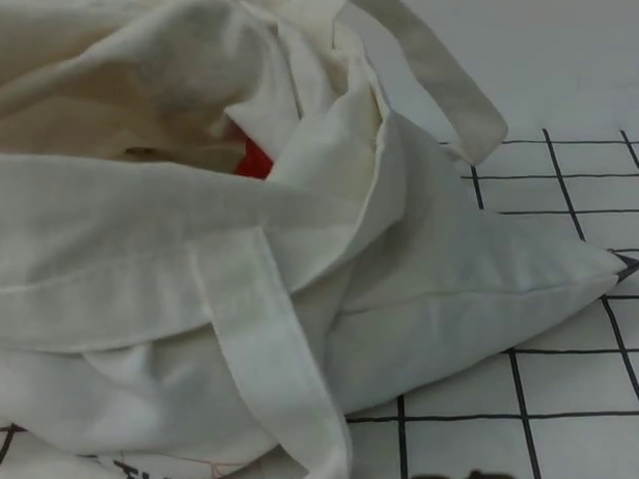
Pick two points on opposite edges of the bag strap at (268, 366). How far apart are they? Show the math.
Physical size: about 2.6 cm
Edge pixels: (233, 379), (312, 351)
Apparent size = sqrt((312 - 233)^2 + (379 - 351)^2) = 84 px
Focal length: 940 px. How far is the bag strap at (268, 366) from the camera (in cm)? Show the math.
Distance from the camera = focal length * physical size / apparent size = 940 * 2.6 / 84 = 29.1 cm
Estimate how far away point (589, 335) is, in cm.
40.6
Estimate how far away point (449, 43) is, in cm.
51.9
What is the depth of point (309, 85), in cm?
34.7
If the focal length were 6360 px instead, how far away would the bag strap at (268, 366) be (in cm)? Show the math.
Distance from the camera = focal length * physical size / apparent size = 6360 * 2.6 / 84 = 196.9 cm
